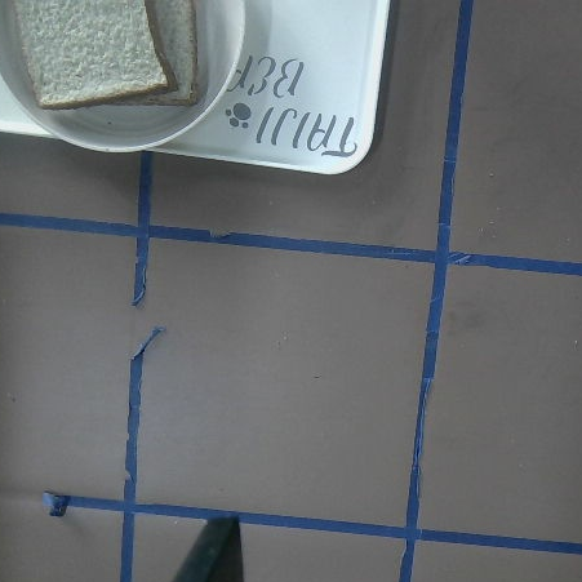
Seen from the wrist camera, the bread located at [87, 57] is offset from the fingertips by 23 centimeters left.
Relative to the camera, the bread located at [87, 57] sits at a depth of 44 centimeters.
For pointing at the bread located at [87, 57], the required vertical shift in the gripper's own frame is up.
